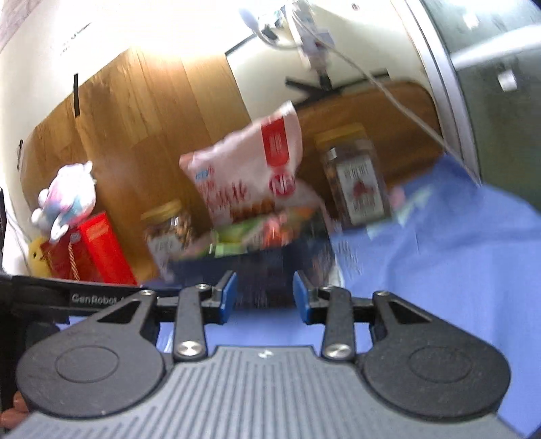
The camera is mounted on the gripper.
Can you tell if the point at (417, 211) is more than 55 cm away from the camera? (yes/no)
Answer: no
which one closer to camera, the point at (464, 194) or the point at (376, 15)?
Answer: the point at (464, 194)
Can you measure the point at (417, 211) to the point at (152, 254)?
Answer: about 46.4 cm
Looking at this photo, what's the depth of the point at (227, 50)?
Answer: about 43.0 cm
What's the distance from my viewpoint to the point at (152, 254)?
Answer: about 44.6 cm
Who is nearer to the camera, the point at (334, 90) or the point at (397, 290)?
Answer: the point at (397, 290)
